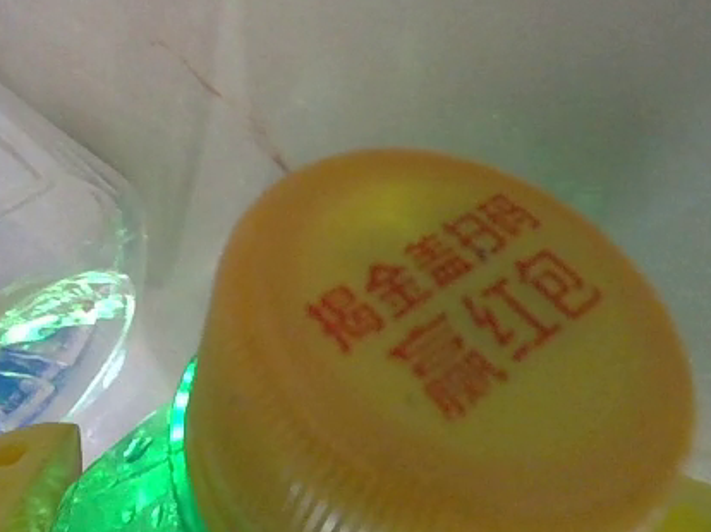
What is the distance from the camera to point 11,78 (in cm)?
10.7

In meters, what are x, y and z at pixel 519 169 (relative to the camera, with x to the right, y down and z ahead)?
(0.018, -0.011, 0.076)

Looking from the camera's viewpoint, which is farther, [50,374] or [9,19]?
[50,374]

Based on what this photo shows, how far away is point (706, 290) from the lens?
0.076 m

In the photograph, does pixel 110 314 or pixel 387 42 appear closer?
pixel 387 42

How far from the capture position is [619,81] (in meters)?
0.066

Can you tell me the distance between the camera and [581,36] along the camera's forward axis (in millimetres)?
65

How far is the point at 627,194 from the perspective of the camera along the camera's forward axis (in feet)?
0.239

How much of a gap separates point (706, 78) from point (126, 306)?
0.346ft

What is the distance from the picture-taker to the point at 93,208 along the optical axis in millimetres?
116

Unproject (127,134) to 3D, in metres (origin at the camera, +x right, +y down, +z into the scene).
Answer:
(-0.036, -0.021, 0.102)

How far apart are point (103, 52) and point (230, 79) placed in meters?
0.023

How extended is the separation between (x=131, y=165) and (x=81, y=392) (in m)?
0.077

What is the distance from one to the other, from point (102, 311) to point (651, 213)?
0.342 feet

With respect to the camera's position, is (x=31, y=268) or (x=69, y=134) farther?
(x=31, y=268)

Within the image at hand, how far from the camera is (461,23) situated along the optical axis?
0.069 meters

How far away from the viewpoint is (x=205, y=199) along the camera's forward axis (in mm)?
102

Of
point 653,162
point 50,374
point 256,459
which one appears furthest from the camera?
point 50,374

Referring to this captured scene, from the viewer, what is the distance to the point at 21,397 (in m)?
0.156

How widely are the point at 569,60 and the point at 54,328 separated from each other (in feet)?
0.398

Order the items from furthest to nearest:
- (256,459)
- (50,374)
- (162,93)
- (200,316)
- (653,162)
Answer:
(50,374), (200,316), (162,93), (653,162), (256,459)

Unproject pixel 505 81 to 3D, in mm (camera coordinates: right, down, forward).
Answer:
(15, -19, 71)
